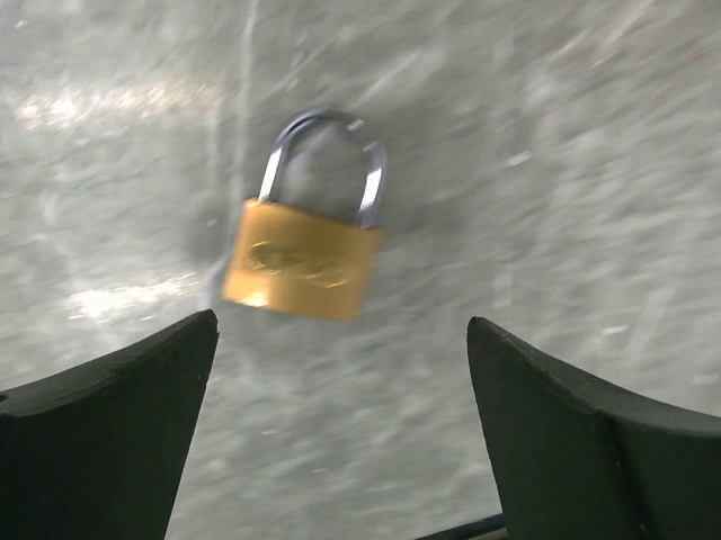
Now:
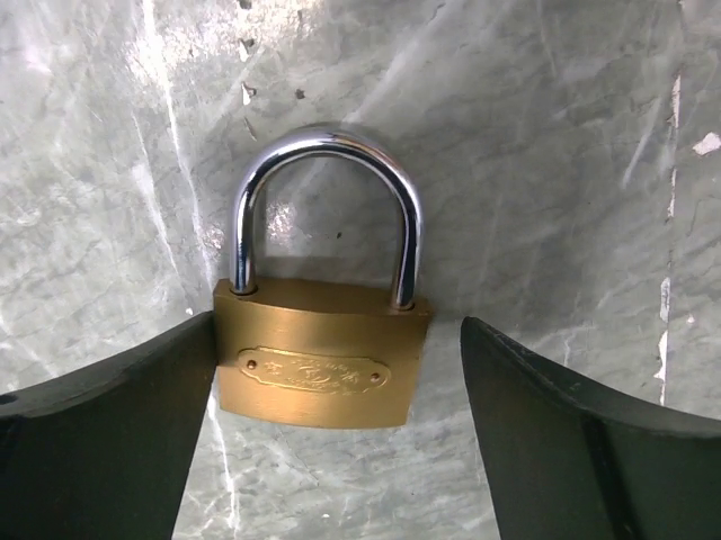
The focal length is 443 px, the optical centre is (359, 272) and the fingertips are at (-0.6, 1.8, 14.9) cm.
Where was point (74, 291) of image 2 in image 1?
[126, 195]
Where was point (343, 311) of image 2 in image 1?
[328, 220]
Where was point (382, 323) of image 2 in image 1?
[352, 233]
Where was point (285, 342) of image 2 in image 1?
[287, 239]
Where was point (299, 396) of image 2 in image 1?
[286, 285]
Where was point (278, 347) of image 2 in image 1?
[281, 242]
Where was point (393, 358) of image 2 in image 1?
[354, 263]
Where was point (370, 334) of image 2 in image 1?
[342, 240]
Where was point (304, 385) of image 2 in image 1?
[292, 276]
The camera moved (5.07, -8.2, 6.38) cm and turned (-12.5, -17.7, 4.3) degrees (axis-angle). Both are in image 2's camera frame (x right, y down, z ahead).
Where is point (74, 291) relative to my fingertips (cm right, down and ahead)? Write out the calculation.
In image 1: (126, 195)
Lens distortion: small
Corrected for the turn = (126, 195) rotated by (12.5, 17.7, -4.3) degrees = (265, 116)
Shift in x = 265 - 74 = 191 px
Pixels from centre = 265 - 359 = -94 px
Depth = (focal length * move right - pixels from centre * move ahead) / shift = (443 * 5.07 - (-94) * 6.38) / 191 = (2246.01 - (-599.72)) / 191 = 2845.73 / 191 = 14.9 cm
Right of the camera = (x - centre x) * depth / focal length = (74 - 359) * 14.9 / 443 = -9.6 cm
Down from the camera = (y - centre y) * depth / focal length = (291 - 272) * 14.9 / 443 = 0.6 cm
From the fingertips = (right, down, depth) - fingertips = (-9.6, 0.6, 14.9) - (-0.6, 1.8, 14.9) = (-9.0, -1.2, 0.0) cm
Between the fingers? no
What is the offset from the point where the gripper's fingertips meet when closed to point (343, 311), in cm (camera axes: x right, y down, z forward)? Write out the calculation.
In image 1: (328, 220)
Lens distortion: small
Corrected for the turn = (328, 220) rotated by (12.5, 17.7, -4.3) degrees = (461, 112)
Shift in y = 112 - 311 = -199 px
Pixels from centre = 112 - 272 = -160 px
Depth = (focal length * move down - pixels from centre * move ahead) / shift = (443 * (-8.2) - (-160) * 6.38) / (-199) = (-3632.6 - (-1020.8)) / (-199) = -2611.8 / (-199) = 13.1 cm
Right of the camera = (x - centre x) * depth / focal length = (343 - 359) * 13.1 / 443 = -0.5 cm
Down from the camera = (y - centre y) * depth / focal length = (311 - 272) * 13.1 / 443 = 1.2 cm
From the fingertips = (right, down, depth) - fingertips = (-0.5, 1.2, 13.1) - (-0.6, 1.8, 14.9) = (0.1, -0.6, -1.8) cm
Between the fingers? maybe
